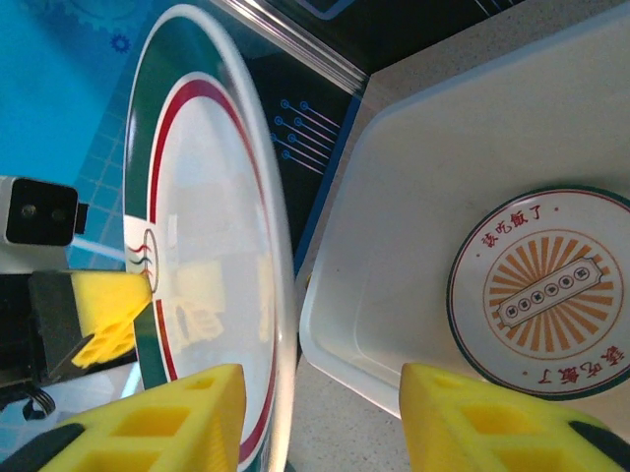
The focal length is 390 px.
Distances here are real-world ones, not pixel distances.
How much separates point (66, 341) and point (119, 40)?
1.931ft

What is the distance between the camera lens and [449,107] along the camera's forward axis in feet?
0.982

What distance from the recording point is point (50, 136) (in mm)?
579

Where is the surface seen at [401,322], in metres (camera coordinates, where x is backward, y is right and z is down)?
(-0.367, 0.081, 0.078)

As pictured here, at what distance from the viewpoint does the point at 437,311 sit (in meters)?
0.392

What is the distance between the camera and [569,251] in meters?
0.317

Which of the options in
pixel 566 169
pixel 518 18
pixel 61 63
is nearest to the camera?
pixel 566 169

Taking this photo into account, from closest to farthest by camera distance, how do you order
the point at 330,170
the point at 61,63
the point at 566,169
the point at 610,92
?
the point at 610,92 → the point at 566,169 → the point at 61,63 → the point at 330,170

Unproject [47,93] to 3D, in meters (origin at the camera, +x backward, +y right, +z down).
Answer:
(-0.573, -0.404, -0.220)

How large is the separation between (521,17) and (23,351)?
617 millimetres

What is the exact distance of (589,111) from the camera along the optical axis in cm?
25.4

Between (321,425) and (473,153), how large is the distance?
40.9 cm

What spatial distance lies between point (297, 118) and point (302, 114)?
0.014 meters

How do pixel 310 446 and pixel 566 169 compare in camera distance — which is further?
pixel 310 446

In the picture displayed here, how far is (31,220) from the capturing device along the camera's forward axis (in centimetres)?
23.3

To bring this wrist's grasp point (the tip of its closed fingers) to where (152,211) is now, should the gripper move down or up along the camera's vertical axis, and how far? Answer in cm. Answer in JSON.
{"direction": "up", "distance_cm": 4.9}

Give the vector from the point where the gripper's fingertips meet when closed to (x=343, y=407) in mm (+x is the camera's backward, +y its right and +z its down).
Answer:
(-418, 34, 189)

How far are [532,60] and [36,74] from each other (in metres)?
0.655

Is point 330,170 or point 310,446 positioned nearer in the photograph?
point 310,446

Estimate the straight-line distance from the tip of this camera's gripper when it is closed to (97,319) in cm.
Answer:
15.6

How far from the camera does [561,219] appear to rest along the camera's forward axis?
329 millimetres

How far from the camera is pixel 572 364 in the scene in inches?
11.23

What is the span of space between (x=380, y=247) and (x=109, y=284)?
0.234 m

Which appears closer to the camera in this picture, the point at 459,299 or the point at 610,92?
the point at 610,92

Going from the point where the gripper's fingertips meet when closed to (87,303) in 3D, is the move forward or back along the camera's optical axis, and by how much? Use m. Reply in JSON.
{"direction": "forward", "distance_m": 0.105}

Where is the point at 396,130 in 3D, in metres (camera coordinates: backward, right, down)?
(-0.344, 0.071, -0.098)

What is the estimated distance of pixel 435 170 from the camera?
375 mm
